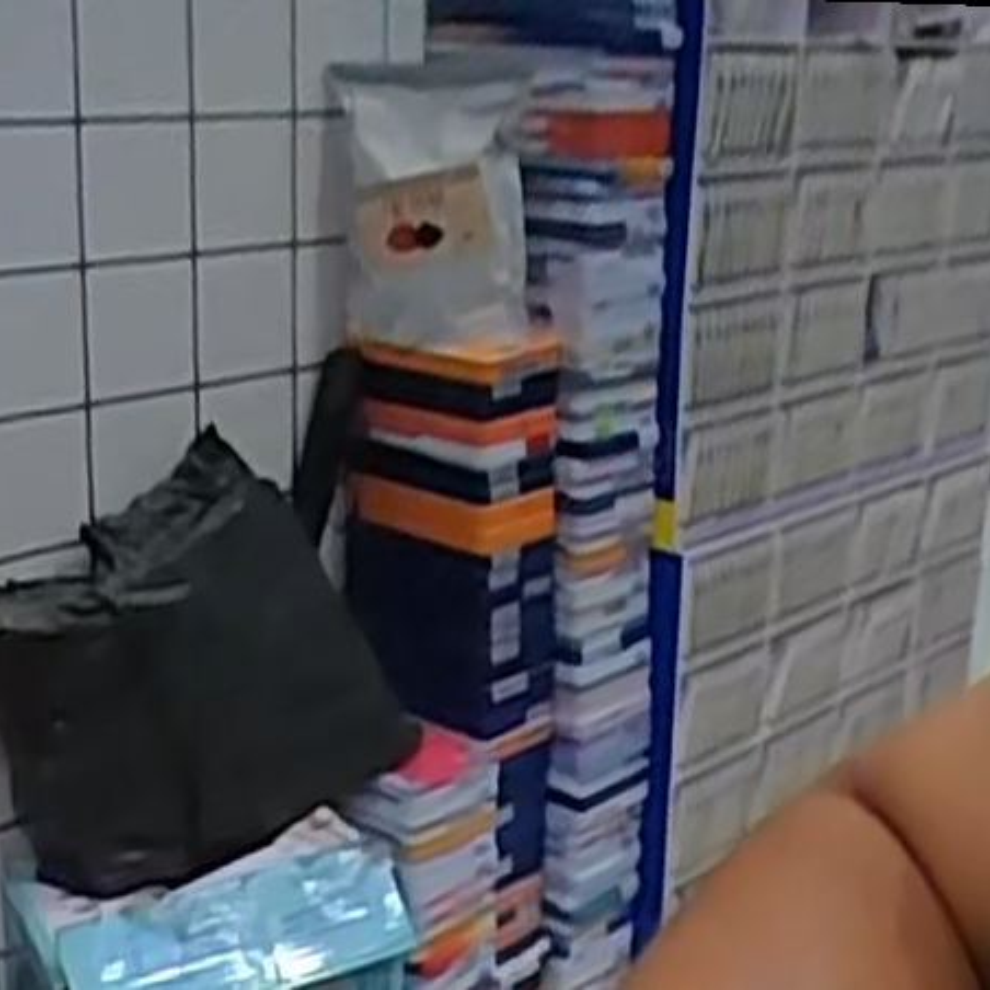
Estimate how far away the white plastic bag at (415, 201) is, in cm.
136.1
